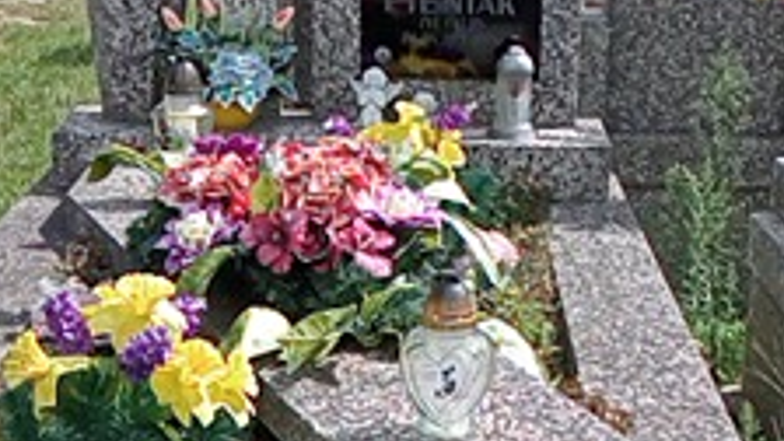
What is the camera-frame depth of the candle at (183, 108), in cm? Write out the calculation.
Edge pixels: (169, 57), (188, 148)
True span across the view ≈ 17.3 cm
Span in the image = √((188 − 169)² + (148 − 57)²) = 93 px
Focal length ≈ 1810 px
Distance = focal length × true span ÷ span in the image = 1810 × 17.3 ÷ 93 = 336.7 cm
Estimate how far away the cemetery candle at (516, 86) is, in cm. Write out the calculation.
Edge pixels: (516, 42), (512, 141)
True span across the view ≈ 19.2 cm
Span in the image = √((516 − 512)² + (141 − 42)²) = 99 px
Distance = focal length × true span ÷ span in the image = 1810 × 19.2 ÷ 99 = 351.0 cm
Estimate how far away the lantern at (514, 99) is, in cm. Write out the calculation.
Edge pixels: (515, 43), (513, 142)
True span across the view ≈ 19.2 cm
Span in the image = √((515 − 513)² + (142 − 43)²) = 99 px
Distance = focal length × true span ÷ span in the image = 1810 × 19.2 ÷ 99 = 351.0 cm
